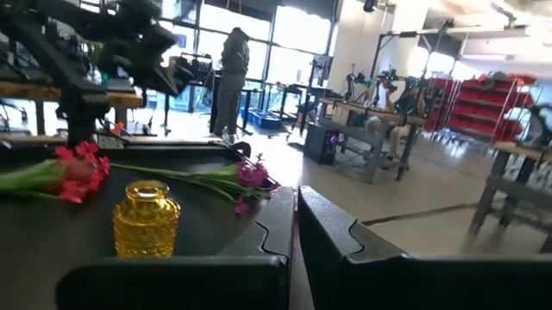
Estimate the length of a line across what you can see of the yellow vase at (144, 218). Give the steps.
True size ~ 7.2 cm
Endpoints: (113, 218), (178, 218)
Size in pixels = 178 - 113 = 65 px
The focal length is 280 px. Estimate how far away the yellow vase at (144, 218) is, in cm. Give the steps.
Depth = focal length * true size / size in pixels = 280 * 7.2 / 65 = 31.0 cm
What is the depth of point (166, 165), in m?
0.68
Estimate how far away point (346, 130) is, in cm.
359.8
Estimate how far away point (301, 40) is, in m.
5.13
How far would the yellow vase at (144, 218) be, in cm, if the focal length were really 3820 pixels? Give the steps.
Depth = focal length * true size / size in pixels = 3820 * 7.2 / 65 = 423.1 cm
